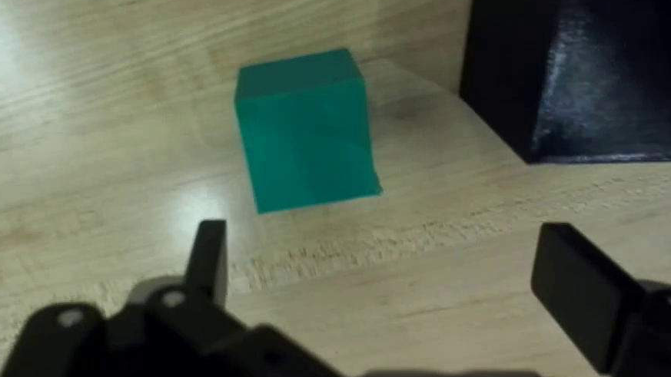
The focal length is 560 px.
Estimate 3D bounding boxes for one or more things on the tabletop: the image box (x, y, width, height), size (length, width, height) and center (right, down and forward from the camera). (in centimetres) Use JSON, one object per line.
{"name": "green cube", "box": [235, 49, 146, 164], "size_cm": [4.5, 4.3, 4.7], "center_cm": [-1.2, -2.6, 21.4]}

